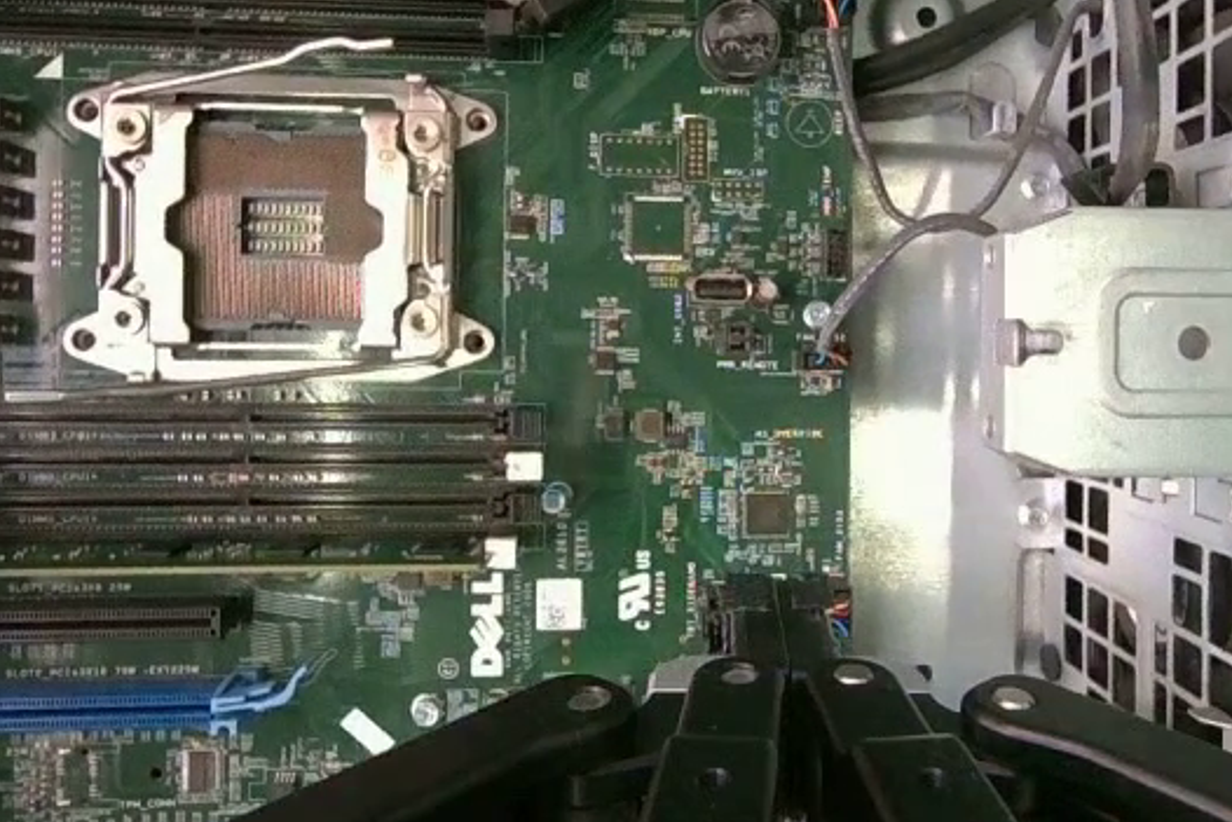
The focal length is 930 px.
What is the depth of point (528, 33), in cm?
23.2
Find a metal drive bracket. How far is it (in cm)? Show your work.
Location: (1165, 343)
Edges: (1208, 211), (1208, 474)
Apparent size = 474 - 211 = 263 px
True size ≈ 4.8 cm
Depth = focal length * true size / apparent size = 930 * 4.8 / 263 = 17.0 cm
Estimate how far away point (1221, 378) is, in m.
0.169
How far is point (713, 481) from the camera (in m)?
0.239
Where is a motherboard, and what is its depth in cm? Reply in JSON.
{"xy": [411, 371], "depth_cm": 23.0}
